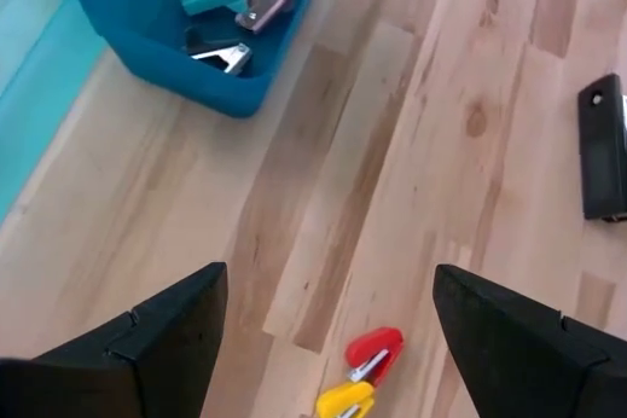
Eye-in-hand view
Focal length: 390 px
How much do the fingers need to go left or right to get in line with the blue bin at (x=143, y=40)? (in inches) 4.1 in to the left
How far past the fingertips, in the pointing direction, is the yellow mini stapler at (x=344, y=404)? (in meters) 0.100 m
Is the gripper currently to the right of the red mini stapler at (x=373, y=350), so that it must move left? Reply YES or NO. NO
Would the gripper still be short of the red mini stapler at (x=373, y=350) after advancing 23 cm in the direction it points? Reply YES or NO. NO
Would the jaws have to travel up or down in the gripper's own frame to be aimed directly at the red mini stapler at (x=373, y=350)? down
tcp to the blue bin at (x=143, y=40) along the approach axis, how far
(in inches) 6.3 in
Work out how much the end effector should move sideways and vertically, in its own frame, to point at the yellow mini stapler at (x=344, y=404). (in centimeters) 2.0 cm to the right, then 14.1 cm down
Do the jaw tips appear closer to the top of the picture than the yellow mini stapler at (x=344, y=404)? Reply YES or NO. YES
